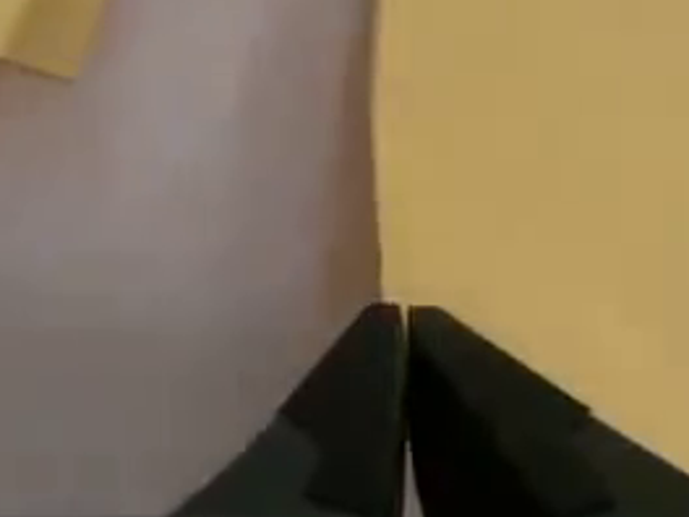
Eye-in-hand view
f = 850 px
Out of pixel (515, 63) and pixel (139, 379), which is closer in? -> That's pixel (139, 379).
Can you tell me which is farther away, pixel (74, 301) or pixel (491, 207)? -> pixel (491, 207)
Depth to pixel (79, 113), please. Use metres. -> It's roughly 0.129 m from the lens.
Tell me the distance from the camera to pixel (277, 157). Use metres. -> About 0.142 m.
